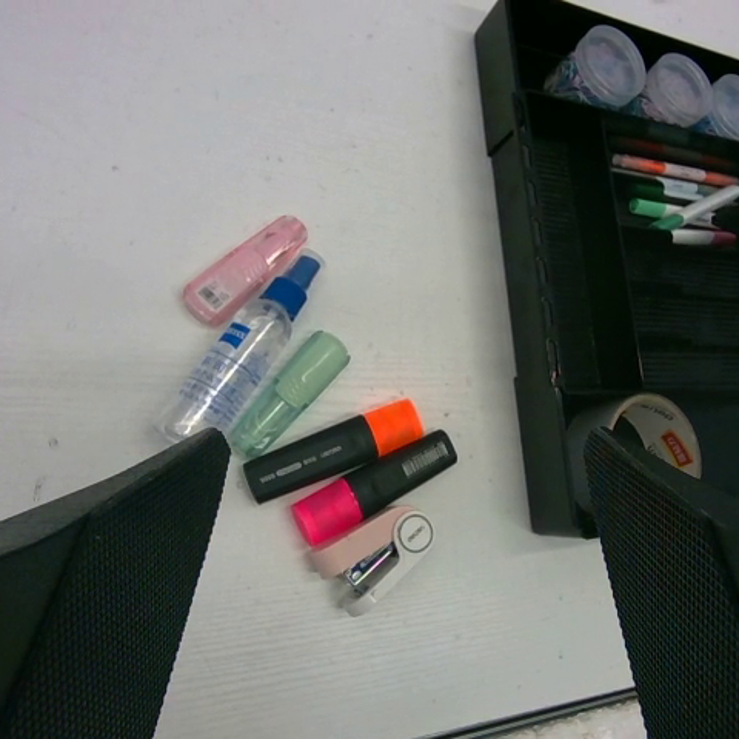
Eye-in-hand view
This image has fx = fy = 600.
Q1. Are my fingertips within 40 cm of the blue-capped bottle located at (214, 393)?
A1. Yep.

